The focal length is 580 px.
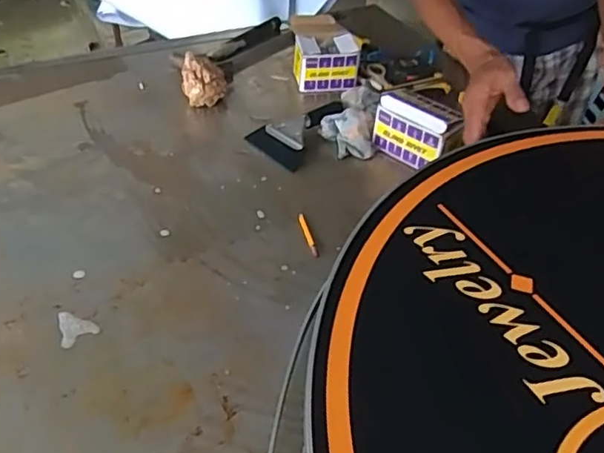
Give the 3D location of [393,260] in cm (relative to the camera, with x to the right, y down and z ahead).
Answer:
(9.4, 3.5, 59.6)

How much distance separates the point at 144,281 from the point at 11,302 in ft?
0.527

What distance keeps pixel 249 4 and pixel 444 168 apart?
104.8 centimetres

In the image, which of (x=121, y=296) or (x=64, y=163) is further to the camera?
(x=64, y=163)

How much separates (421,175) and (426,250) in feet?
0.417

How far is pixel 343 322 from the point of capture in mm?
534

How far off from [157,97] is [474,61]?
1.949 ft

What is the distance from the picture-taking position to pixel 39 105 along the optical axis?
3.555 ft

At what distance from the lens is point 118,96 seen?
1116 mm

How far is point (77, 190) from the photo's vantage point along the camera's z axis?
0.895 metres

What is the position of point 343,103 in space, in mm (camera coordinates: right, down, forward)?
(76, -224, 1066)

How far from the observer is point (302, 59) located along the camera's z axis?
1.118m

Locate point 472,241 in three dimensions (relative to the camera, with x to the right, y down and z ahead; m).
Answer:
(0.180, 0.016, 0.617)

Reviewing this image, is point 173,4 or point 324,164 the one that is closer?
point 324,164

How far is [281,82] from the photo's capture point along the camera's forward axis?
1.189 meters

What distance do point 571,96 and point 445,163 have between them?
0.705m

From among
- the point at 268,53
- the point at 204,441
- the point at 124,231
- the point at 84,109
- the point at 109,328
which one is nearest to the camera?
the point at 204,441

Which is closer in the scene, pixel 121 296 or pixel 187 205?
pixel 121 296

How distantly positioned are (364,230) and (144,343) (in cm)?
29.7

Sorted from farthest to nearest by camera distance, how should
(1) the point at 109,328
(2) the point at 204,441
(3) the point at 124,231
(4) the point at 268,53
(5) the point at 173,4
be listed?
1. (5) the point at 173,4
2. (4) the point at 268,53
3. (3) the point at 124,231
4. (1) the point at 109,328
5. (2) the point at 204,441

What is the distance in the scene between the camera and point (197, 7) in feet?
5.460

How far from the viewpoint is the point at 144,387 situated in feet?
2.130

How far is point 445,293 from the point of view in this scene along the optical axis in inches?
22.22
